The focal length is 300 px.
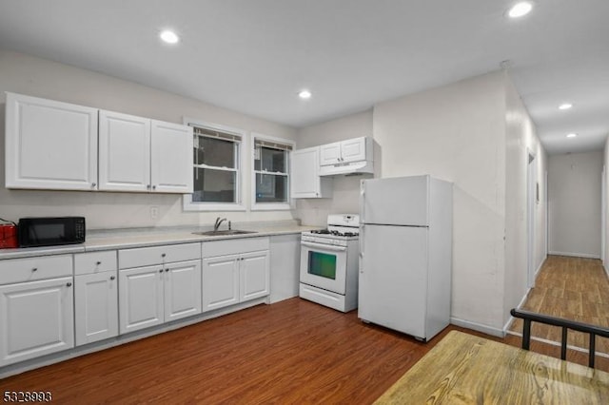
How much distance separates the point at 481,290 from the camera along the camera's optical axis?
3.01 meters

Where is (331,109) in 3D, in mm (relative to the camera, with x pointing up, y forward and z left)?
(1311, 4219, -383)

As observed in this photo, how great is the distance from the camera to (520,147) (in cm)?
358

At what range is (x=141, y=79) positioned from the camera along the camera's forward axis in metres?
3.20

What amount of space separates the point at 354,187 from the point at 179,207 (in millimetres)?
2415

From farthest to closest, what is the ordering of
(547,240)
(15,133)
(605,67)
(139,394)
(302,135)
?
(547,240) > (302,135) > (605,67) > (15,133) > (139,394)

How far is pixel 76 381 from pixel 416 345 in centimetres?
275

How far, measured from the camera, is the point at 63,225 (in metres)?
2.54

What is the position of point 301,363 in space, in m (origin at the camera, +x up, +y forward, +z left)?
(-1.32, 2.44, 0.03)

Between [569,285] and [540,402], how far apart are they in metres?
5.30

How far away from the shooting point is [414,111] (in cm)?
354

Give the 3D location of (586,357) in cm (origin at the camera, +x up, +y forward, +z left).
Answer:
(-135, 260, -246)

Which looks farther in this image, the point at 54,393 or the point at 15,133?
the point at 15,133

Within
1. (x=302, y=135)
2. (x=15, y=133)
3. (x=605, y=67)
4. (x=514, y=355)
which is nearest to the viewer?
(x=514, y=355)

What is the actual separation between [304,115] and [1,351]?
3.99 meters

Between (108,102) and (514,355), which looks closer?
(514,355)

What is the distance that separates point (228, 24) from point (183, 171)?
5.61ft

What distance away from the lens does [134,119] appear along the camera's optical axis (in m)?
3.02

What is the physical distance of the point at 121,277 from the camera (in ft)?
8.71

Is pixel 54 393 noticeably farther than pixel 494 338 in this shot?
No

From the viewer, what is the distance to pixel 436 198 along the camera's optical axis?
9.49 feet

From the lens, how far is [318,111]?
431cm

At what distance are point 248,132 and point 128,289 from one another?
266 cm
